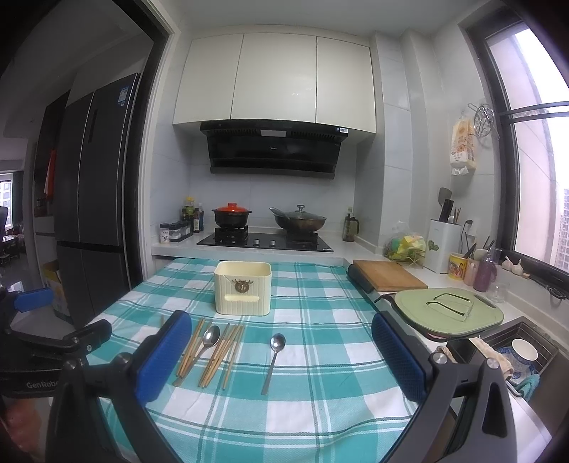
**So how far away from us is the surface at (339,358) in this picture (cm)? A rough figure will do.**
44 cm

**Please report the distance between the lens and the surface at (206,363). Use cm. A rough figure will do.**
39 cm

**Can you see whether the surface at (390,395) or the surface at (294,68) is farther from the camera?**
the surface at (294,68)

